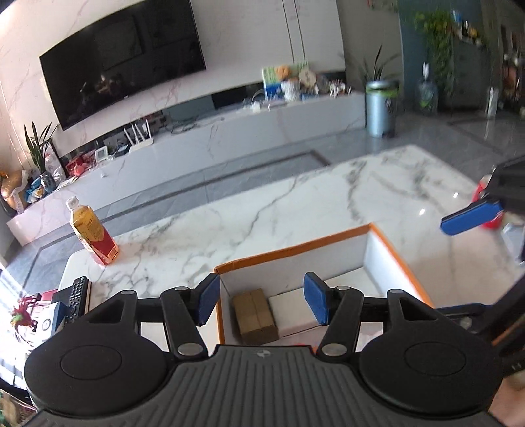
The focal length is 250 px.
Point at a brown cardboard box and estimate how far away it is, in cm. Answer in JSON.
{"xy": [254, 315], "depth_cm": 28.0}
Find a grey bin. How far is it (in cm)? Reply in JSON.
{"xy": [381, 108], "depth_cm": 163.2}
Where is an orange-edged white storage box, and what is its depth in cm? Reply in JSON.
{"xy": [295, 251], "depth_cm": 29.9}
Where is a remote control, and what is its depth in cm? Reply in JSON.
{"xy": [77, 296], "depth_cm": 37.9}
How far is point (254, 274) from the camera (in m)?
0.306
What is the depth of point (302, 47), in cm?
161.0
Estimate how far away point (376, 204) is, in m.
0.498
